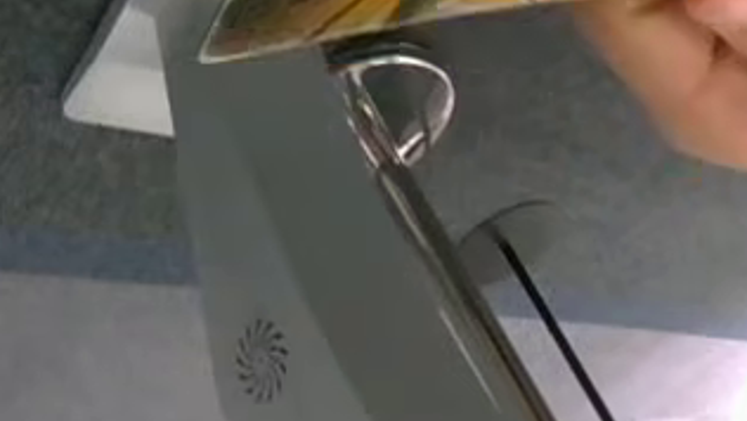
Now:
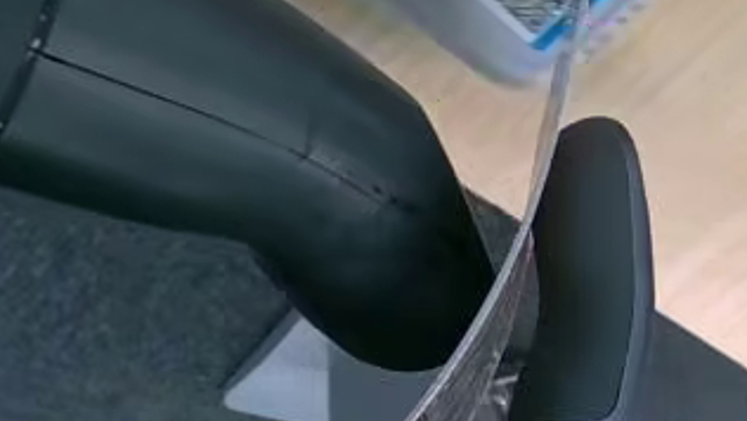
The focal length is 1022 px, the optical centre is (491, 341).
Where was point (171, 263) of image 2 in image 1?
out of view
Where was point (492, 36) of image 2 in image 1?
out of view
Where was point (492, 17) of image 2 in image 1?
out of view
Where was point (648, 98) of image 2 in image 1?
out of view
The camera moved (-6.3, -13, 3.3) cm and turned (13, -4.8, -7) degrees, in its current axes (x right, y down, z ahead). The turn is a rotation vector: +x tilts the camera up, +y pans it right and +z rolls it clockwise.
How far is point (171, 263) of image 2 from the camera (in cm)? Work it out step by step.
In image 1: out of view, so can't triangulate
Depth by eye ≈ 120.0 cm
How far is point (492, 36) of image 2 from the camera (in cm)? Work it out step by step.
In image 1: out of view, so can't triangulate
Depth by eye ≈ 16.5 cm
